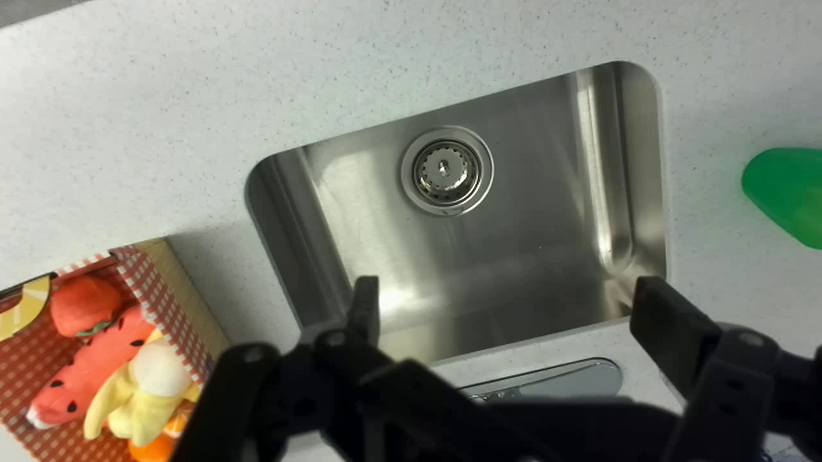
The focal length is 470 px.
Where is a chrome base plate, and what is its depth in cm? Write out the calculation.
Location: (575, 380)
Edge pixels: (477, 383), (623, 376)
Apparent span = sqrt((623 - 477)^2 + (383 - 376)^2) = 146 px
Actual span ≈ 15.9 cm
Distance from the camera = focal length * actual span / apparent span = 470 * 15.9 / 146 = 51.2 cm
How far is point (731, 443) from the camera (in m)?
0.07
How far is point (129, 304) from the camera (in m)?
0.46
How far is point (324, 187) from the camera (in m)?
0.58
